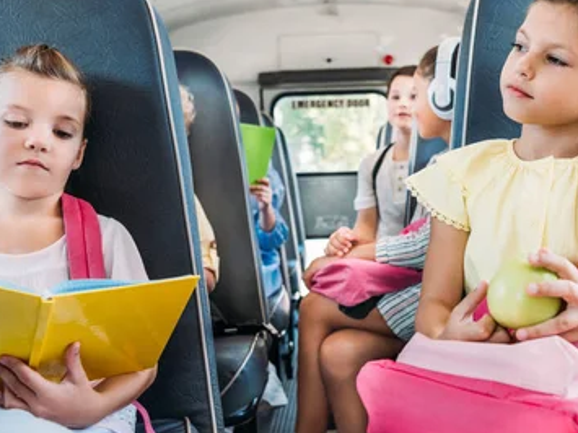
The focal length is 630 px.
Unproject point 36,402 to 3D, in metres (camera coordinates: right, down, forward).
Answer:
(-0.38, 0.29, 1.00)

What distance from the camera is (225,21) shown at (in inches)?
254

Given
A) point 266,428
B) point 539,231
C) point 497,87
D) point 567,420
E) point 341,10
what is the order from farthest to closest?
1. point 341,10
2. point 266,428
3. point 497,87
4. point 539,231
5. point 567,420

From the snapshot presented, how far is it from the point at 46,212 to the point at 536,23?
1.01 m

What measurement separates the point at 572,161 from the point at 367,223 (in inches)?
68.7

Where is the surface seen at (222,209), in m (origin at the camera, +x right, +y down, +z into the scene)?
(-0.24, -0.03, 2.34)

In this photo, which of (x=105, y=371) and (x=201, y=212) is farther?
(x=201, y=212)

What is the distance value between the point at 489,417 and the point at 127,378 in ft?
2.08

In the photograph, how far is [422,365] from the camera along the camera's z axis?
0.93m

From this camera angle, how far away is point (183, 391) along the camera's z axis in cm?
140

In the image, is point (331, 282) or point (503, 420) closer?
point (503, 420)

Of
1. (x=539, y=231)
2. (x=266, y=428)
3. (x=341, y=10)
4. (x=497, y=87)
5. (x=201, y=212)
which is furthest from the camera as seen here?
(x=341, y=10)

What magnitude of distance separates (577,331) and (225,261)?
1.67 meters

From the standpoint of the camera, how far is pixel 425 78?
2.09m

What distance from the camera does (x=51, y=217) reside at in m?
1.32

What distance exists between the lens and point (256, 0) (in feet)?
19.6

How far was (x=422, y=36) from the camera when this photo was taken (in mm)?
6268

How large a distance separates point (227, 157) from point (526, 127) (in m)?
1.31

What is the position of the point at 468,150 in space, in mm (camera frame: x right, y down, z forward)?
(357, -131, 1227)

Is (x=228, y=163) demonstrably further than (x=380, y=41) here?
No

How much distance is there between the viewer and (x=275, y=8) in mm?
6335

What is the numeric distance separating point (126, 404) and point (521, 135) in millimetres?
904

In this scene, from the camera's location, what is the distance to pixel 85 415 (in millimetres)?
1053
